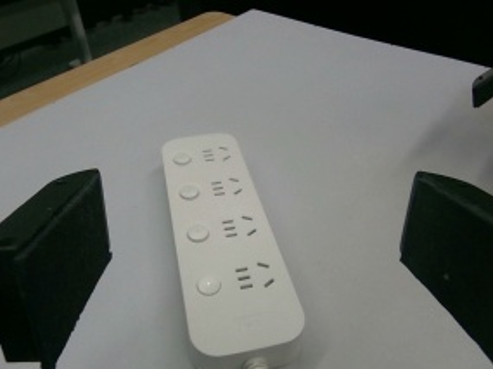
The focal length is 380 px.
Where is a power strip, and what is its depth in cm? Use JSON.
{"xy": [244, 316], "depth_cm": 21.7}
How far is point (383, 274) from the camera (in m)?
0.27
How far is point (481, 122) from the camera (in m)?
0.40
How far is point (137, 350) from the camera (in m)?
0.23
